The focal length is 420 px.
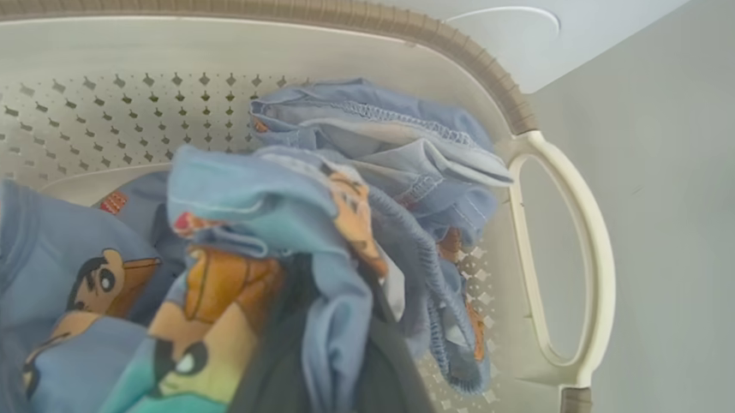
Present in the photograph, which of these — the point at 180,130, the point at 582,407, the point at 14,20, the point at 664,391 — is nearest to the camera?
the point at 14,20

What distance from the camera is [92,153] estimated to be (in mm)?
225

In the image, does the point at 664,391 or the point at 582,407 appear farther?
the point at 664,391

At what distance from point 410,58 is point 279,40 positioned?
2.51 inches

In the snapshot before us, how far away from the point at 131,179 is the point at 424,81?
180 mm

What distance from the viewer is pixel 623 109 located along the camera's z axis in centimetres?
44.5

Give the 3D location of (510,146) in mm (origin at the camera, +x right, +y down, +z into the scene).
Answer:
(63, -27, 193)

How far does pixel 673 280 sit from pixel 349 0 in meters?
0.415

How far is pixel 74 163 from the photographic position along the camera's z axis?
22.8 cm

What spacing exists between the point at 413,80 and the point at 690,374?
1.289 feet

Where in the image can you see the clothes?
(79, 287)

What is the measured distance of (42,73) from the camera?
16.7 cm

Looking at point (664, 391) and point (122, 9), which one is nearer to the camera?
point (122, 9)

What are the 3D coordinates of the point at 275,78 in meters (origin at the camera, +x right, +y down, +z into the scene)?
(-0.045, -0.062, 0.203)

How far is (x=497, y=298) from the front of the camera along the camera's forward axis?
21.2 centimetres

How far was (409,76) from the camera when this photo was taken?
0.213 metres

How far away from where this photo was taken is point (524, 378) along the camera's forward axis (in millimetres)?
198

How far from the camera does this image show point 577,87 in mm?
431
